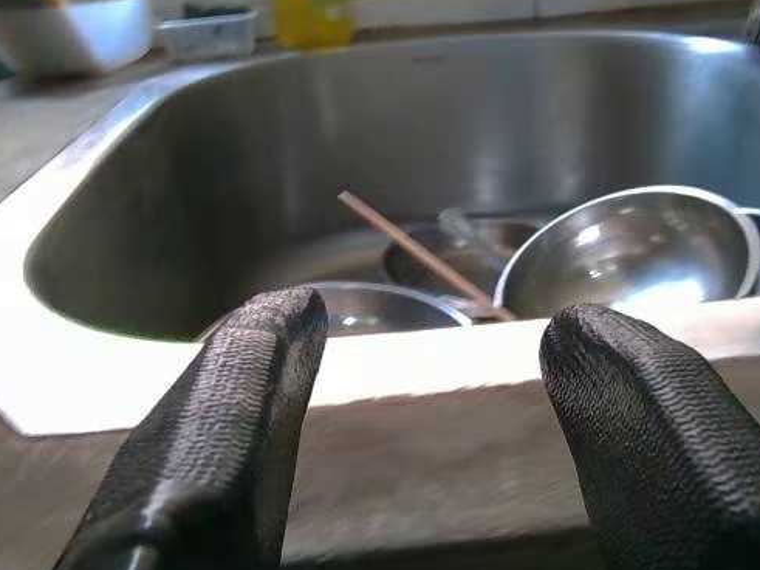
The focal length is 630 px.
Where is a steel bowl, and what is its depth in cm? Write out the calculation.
Pixel: (667, 245)
Edge pixels: (504, 269), (757, 232)
Span in the image = sqrt((757 - 504)^2 + (269 - 232)^2) = 256 px
Real span ≈ 14.5 cm
Distance from the camera = focal length * real span / span in the image = 630 * 14.5 / 256 = 35.7 cm
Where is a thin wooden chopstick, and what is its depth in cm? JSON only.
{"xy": [378, 219], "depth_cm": 47.3}
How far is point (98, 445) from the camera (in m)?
0.131
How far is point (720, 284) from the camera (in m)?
0.352
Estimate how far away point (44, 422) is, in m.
0.138
